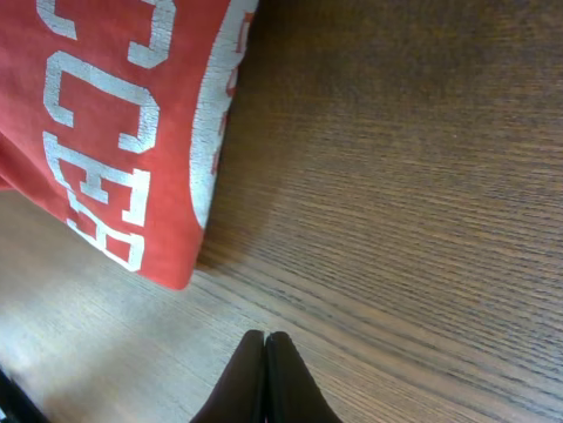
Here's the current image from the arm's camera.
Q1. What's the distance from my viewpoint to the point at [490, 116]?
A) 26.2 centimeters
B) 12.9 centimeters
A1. B

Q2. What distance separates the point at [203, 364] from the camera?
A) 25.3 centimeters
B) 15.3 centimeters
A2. A

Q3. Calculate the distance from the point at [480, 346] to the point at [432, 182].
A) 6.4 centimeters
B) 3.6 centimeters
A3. A

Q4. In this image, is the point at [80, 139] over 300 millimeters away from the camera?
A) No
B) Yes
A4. A

